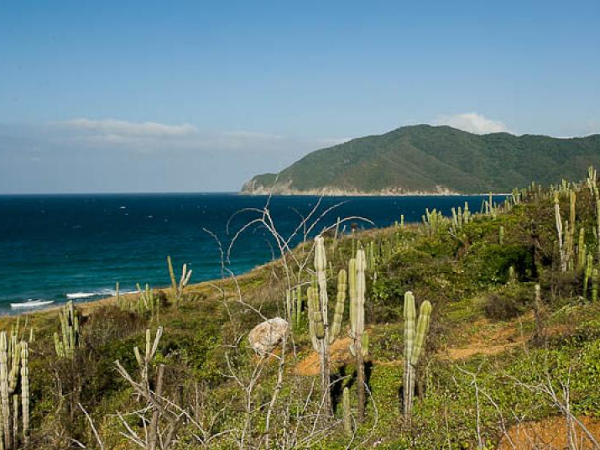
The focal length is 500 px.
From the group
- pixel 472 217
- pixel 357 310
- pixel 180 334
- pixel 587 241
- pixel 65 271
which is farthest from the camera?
pixel 65 271

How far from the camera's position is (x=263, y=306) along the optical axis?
19277 mm

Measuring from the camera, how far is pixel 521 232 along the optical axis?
2246cm

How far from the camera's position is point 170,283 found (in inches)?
1531

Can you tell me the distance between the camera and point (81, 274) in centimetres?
4270

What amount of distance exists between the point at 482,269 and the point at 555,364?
391 inches

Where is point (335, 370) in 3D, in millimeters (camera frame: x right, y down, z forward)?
(904, 3732, 12813)

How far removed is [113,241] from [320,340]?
198 feet

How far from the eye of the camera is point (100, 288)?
3790cm

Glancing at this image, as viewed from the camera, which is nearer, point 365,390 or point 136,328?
point 365,390

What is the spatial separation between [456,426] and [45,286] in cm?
3671

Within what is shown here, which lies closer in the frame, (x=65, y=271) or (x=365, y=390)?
(x=365, y=390)

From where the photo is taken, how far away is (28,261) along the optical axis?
1917 inches

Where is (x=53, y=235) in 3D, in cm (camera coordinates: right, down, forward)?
(-3488, 149, 7102)

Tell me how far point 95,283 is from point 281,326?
2857 centimetres

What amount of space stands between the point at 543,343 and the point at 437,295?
7267 millimetres

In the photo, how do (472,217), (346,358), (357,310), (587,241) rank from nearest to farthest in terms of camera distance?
(357,310) < (346,358) < (587,241) < (472,217)

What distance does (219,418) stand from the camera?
1087 centimetres

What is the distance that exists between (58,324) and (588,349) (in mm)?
18700

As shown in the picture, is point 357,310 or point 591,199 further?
point 591,199

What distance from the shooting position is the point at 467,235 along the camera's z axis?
24.7m

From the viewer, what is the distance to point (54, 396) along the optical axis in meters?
12.0

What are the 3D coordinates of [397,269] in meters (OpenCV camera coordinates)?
(4.25, 1.92, 21.80)
